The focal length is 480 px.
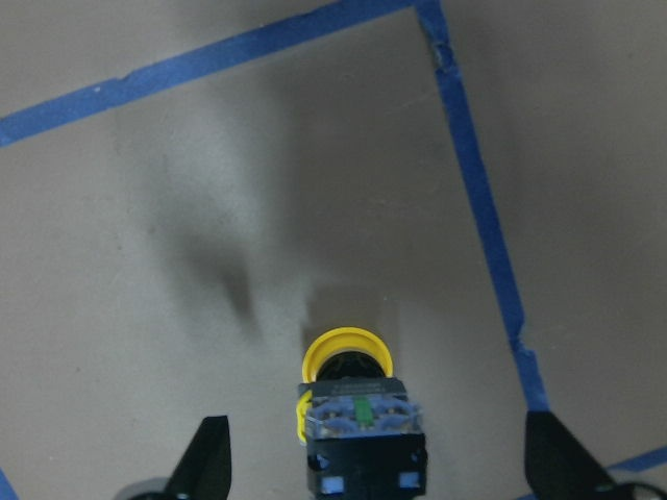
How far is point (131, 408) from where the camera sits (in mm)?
212

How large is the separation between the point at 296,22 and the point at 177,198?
3.24 inches

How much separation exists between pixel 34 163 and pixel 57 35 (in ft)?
0.16

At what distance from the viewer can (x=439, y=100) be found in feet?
0.64

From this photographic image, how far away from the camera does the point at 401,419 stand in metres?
0.15

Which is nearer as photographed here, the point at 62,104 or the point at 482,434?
the point at 62,104

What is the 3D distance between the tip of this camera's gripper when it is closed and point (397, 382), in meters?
0.02

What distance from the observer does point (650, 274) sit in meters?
0.22

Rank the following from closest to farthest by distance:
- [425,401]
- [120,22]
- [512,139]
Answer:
1. [120,22]
2. [512,139]
3. [425,401]

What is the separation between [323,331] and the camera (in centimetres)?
21.1

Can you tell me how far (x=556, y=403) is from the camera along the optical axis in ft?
0.75

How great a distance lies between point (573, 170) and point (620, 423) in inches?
4.99

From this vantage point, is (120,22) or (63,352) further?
(63,352)

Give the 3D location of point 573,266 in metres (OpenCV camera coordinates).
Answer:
(0.105, 0.006, 0.214)

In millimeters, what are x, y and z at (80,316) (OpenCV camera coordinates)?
(-106, 27, 201)

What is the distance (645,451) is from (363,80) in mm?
224

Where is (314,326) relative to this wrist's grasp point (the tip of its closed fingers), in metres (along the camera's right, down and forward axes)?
(-0.022, -0.025, 0.050)

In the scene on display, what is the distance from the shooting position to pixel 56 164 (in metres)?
0.19

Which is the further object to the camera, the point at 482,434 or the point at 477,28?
the point at 482,434

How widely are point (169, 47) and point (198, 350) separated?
12.3cm

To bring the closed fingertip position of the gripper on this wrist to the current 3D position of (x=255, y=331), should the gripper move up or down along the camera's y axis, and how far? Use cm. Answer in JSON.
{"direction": "up", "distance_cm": 2.3}

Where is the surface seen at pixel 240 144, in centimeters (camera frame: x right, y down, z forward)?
(-3.8, -4.3, 19.1)

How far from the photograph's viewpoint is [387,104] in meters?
0.19

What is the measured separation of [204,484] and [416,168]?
0.14 meters

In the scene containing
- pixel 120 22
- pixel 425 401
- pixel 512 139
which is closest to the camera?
pixel 120 22

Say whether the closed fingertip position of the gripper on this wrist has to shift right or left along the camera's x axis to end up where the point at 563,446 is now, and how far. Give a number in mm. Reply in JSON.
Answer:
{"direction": "right", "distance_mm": 45}

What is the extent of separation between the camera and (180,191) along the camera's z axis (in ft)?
0.64
